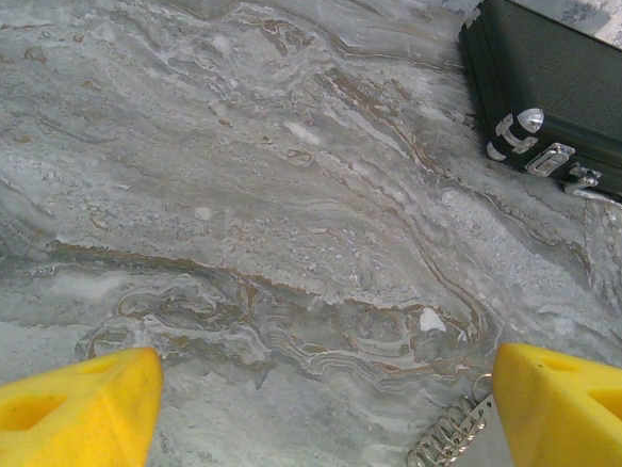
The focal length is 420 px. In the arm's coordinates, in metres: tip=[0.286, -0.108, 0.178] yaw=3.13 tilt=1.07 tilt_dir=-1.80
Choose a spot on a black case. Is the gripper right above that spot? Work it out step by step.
Black case: at (566, 99)
Going straight down, the gripper lands at: (211, 433)
Error right in the picture ≈ 0.279 m
Error up in the picture ≈ 0.286 m
Picture right, in the arm's axes = (cos(yaw), sin(yaw)) = (cos(3.13), sin(3.13)) = (-1.000, 0.012)
Picture up, in the arm's axes = (-sin(yaw), cos(yaw)) = (-0.012, -1.000)
Move = error right × picture right + error up × picture up = 0.279 × (-1.000, 0.012) + 0.286 × (-0.012, -1.000) = (-0.282, -0.283) m
Target = tip + move = (0.286, -0.108) + (-0.282, -0.283) = (0.004, -0.391) m
Distance to move = √((-0.282)² + (-0.283)²) = 0.400 m
Lined up (within 0.02 m)? 0.400 ≥ 0.02, so no
